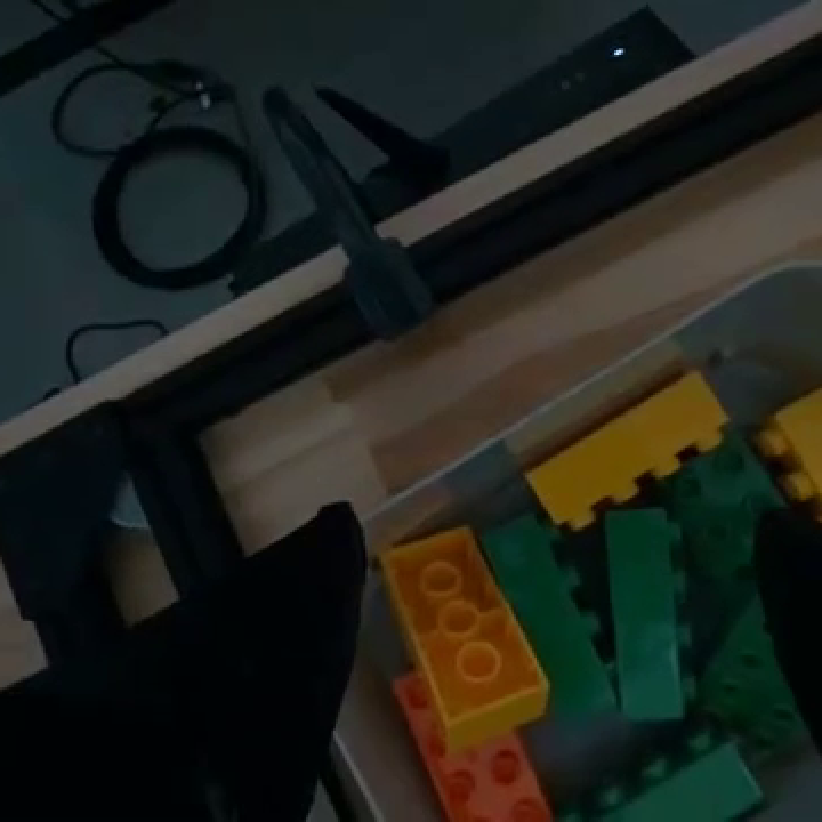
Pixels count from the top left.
Looking across the image horizontally, which side of the yellow brick at (674,421) are the gripper fingers on?
left

To end up at the grey bin at (807,332), should the yellow brick at (674,421) be nudged left or right?
right

If the orange-yellow brick at (471,651) stays put, which way does the grey bin at (807,332) go to reach it, right or left?
left

Looking from the orange-yellow brick at (471,651) in the image, is the grey bin at (807,332) up or down?
up

With the yellow brick at (674,421) as the fixed target, is the orange-yellow brick at (471,651) moved down or up in the image?
up

